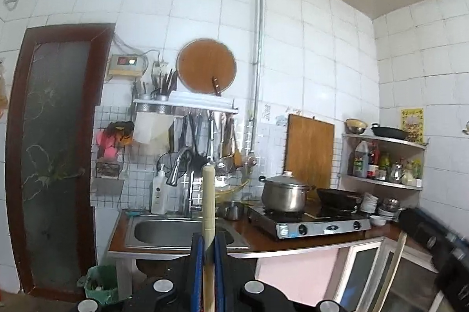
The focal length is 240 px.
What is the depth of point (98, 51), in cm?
120.4
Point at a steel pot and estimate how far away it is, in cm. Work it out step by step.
Pixel: (284, 192)
Opposite edges: (262, 190), (306, 195)
Span in pixels = sqrt((306 - 262)^2 + (195 - 190)^2) = 44 px
True span: about 22.9 cm
Distance from the camera = focal length * true span / span in pixels = 240 * 22.9 / 44 = 124.9 cm
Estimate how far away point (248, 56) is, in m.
1.42
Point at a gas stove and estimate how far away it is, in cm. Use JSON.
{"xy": [318, 227], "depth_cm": 111.9}
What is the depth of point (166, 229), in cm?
114.0
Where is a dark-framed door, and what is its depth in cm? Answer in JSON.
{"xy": [55, 158], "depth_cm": 125.7}
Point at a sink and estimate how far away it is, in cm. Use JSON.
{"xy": [177, 233], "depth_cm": 111.4}
